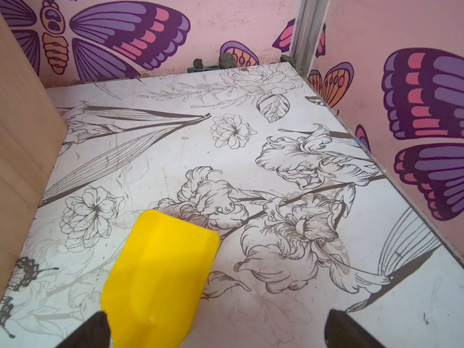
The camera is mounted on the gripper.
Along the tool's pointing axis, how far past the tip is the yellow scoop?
~0.055 meters
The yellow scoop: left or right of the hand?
left
